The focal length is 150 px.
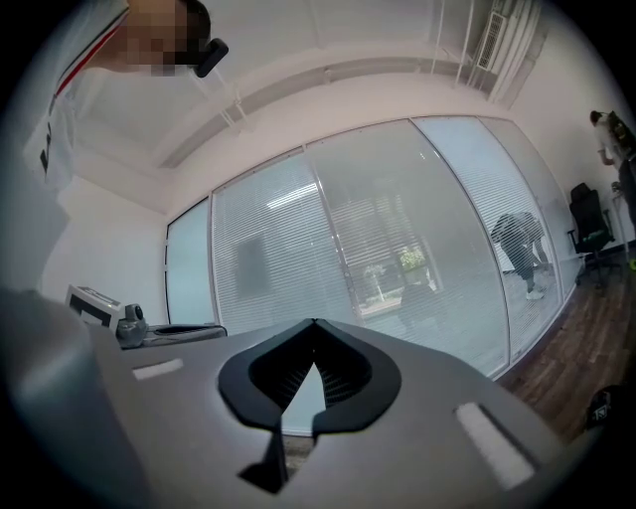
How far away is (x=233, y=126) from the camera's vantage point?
4.578 feet

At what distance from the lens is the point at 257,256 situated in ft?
3.05

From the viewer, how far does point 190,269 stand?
1064 mm

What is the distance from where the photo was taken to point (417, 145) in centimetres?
80.1

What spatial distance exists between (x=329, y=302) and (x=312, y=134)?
124.7 cm

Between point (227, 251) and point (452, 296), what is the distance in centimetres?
144.7

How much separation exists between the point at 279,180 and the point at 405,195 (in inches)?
33.41

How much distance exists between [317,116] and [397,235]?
1238 millimetres

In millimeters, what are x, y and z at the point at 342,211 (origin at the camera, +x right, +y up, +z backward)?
(142, 234, -848)

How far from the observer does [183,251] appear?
1.14 meters

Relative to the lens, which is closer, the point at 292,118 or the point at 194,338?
the point at 194,338

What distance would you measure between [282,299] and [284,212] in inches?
21.63

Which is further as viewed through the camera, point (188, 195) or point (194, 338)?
point (188, 195)

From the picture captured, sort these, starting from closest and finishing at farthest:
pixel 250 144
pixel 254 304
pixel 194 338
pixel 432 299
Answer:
pixel 194 338
pixel 432 299
pixel 254 304
pixel 250 144

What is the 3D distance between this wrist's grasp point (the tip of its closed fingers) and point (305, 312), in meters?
0.75

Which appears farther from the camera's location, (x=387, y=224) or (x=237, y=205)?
(x=237, y=205)

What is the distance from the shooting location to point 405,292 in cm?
68.3

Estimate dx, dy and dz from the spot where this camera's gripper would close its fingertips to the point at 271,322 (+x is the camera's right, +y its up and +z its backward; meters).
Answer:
(-0.269, -0.373, -0.718)

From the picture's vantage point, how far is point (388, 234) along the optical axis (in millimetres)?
760

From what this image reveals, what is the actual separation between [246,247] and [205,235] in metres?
0.49

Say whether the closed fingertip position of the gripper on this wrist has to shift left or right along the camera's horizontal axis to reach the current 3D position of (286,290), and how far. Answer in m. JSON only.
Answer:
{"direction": "left", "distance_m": 0.175}

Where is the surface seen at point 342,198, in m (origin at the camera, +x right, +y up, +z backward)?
(0.146, 0.319, -0.864)

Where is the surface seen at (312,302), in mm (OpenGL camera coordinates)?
(-30, -282, -796)

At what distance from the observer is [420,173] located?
76.6cm

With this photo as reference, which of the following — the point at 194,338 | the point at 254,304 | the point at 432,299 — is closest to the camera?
the point at 194,338

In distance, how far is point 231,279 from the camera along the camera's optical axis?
94.7 centimetres

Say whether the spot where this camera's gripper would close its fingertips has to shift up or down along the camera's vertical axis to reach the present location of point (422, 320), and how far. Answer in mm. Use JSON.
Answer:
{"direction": "down", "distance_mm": 300}
